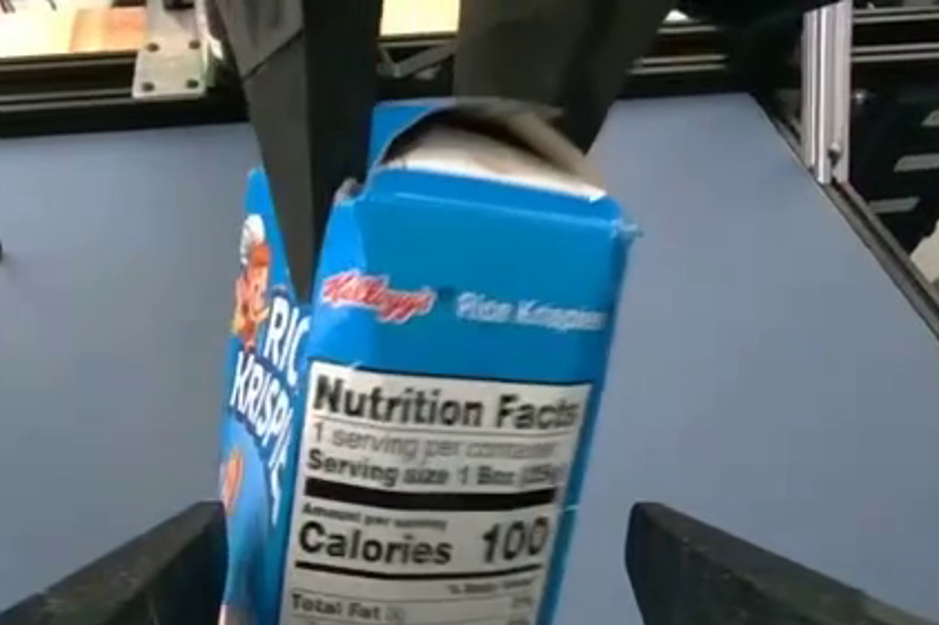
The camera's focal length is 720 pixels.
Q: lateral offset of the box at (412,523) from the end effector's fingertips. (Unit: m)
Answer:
left 0.004
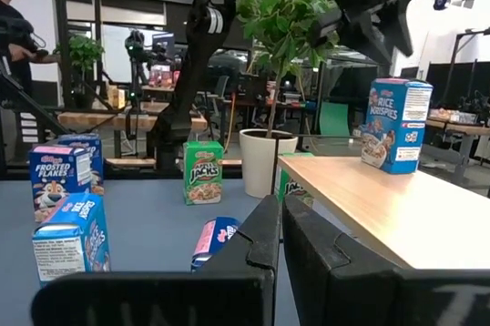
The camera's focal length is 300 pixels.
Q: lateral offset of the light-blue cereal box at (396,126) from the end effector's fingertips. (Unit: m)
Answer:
right 0.163
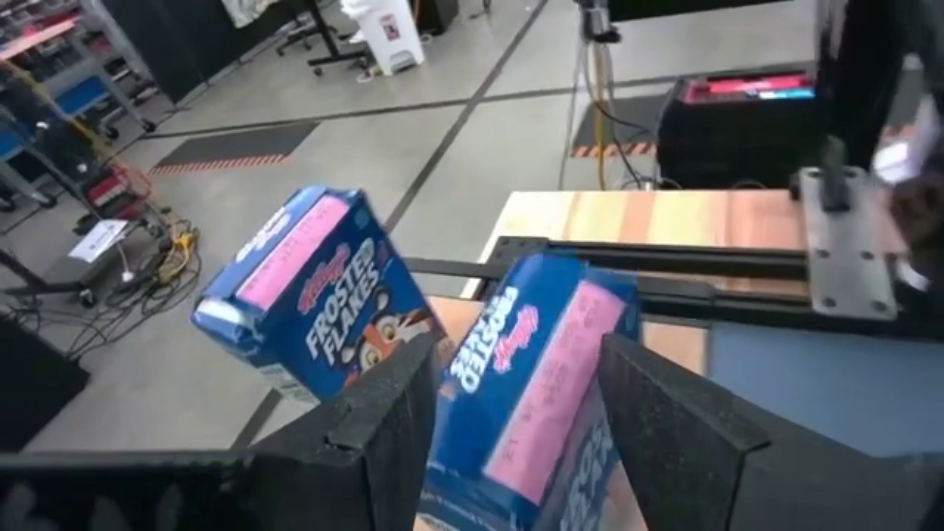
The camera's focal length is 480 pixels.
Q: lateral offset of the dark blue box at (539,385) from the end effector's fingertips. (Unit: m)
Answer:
right 0.004
